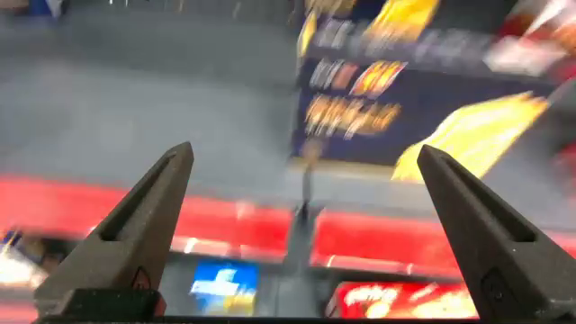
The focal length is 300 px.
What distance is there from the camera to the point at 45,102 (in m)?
0.269

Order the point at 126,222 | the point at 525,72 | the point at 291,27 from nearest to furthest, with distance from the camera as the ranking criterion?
the point at 126,222 < the point at 525,72 < the point at 291,27

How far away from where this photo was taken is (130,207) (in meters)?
0.085

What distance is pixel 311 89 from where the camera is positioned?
0.628ft

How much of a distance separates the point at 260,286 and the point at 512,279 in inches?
21.49

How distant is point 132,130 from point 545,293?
0.274 meters

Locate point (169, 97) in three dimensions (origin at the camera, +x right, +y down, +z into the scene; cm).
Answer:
(-11.4, -6.2, 28.6)

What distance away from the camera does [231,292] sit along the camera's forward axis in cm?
43.6

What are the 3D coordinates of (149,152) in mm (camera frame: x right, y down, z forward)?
(-112, -7, 240)

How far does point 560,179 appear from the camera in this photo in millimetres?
254

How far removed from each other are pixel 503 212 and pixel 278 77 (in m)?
0.269

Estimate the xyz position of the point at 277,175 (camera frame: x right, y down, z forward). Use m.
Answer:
(-0.007, 0.012, 0.235)

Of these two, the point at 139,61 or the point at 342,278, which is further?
the point at 342,278

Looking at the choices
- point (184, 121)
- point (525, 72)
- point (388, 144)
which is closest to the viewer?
point (525, 72)

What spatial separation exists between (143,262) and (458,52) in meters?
0.201

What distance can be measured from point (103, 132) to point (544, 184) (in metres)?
0.380

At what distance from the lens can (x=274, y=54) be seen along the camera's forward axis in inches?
13.86

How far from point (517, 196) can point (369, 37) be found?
183 mm

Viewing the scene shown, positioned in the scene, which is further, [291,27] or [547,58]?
[291,27]

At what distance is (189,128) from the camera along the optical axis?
0.261 meters

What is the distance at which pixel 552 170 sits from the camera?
26.1cm

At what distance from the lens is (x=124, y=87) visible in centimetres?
29.1

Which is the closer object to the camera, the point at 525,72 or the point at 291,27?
the point at 525,72
